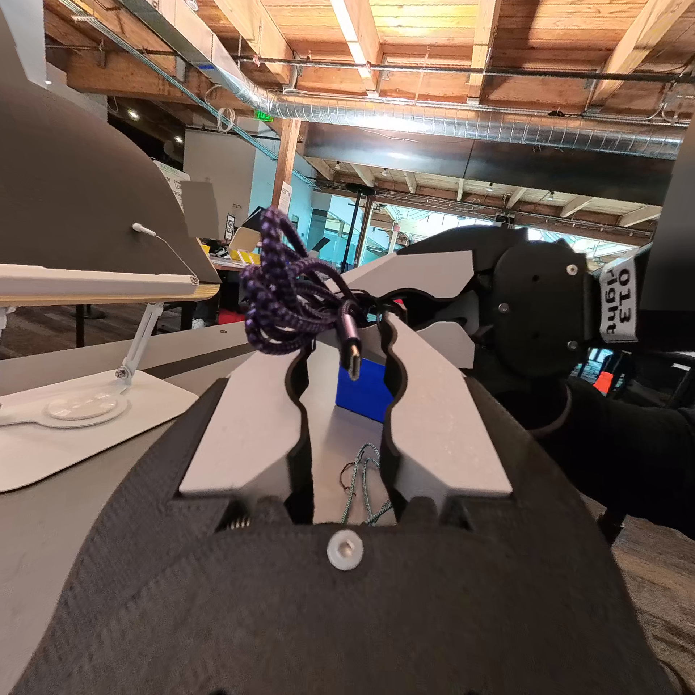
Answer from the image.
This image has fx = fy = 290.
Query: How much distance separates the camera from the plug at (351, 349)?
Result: It's 3.2 in away.
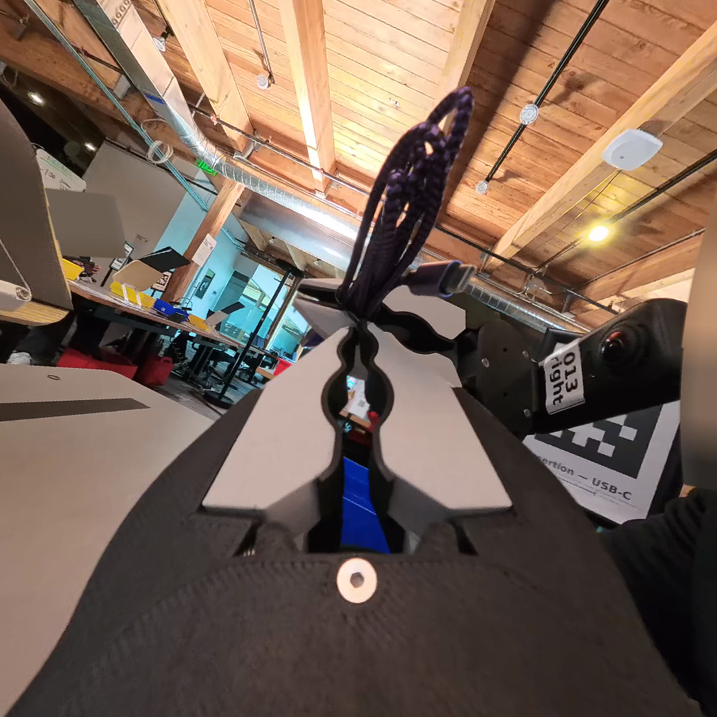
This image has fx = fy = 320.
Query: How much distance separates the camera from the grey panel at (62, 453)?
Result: It's 15.5 in away.
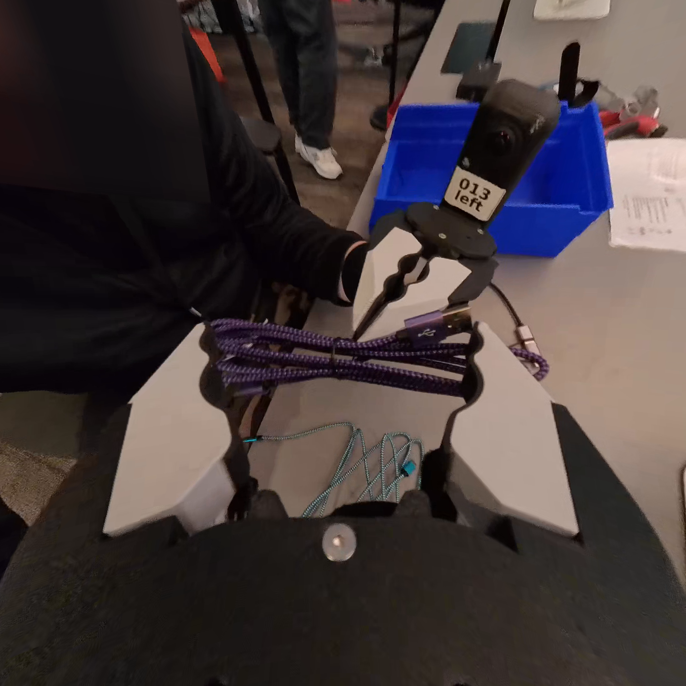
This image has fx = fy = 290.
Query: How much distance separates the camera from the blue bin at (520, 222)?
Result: It's 15.0 in away.
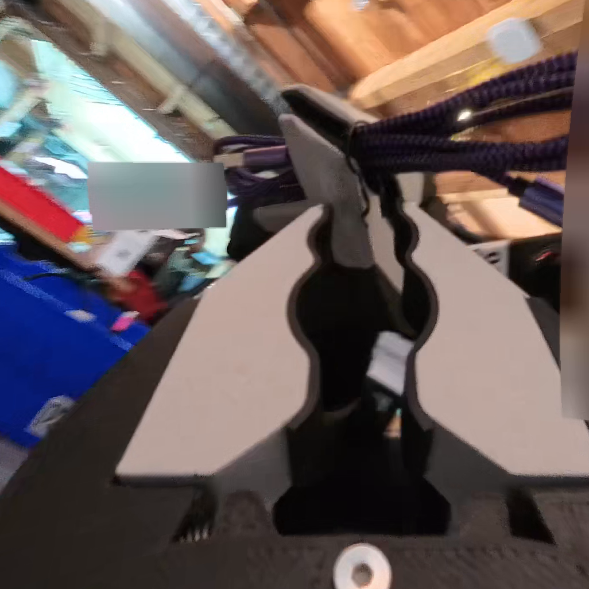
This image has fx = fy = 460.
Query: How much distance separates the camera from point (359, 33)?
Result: It's 145.9 in away.
